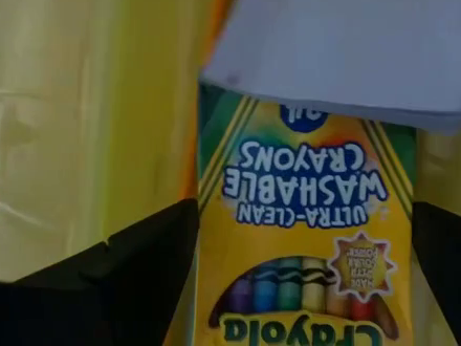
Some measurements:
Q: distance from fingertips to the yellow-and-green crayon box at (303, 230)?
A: 0.6 centimeters
